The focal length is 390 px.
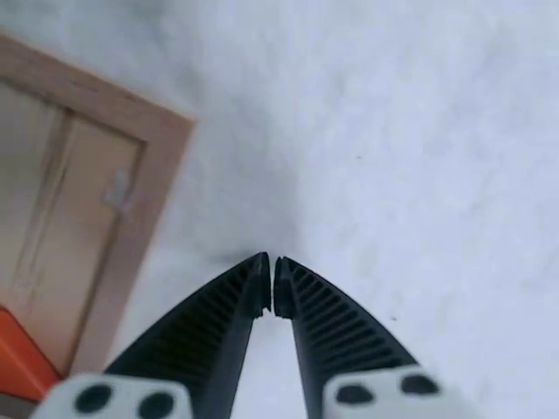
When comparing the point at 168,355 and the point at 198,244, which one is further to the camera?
the point at 198,244

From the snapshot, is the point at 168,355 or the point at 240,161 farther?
the point at 240,161

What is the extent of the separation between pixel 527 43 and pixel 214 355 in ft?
0.359

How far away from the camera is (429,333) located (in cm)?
13.1

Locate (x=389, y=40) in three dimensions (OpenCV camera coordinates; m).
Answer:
(0.026, -0.044, 0.102)

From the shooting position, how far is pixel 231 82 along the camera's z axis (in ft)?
0.348

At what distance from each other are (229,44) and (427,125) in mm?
58

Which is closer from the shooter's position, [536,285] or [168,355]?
[168,355]

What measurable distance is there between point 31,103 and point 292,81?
2.80 inches

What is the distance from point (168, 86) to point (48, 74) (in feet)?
0.103

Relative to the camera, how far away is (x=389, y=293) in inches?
4.96

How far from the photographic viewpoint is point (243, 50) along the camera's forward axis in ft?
0.338

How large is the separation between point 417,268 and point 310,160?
0.048 m

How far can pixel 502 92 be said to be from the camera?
4.19 inches

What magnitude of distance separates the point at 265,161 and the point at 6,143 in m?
0.073

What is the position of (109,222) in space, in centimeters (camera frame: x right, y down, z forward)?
(-5.4, 0.4, 11.9)

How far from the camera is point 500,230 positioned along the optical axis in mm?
118

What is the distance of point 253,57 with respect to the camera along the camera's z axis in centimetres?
10.4

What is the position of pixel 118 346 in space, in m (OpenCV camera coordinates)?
(-0.058, 0.047, 0.135)

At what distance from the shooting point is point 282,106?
0.354 feet

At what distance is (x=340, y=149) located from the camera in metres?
0.112
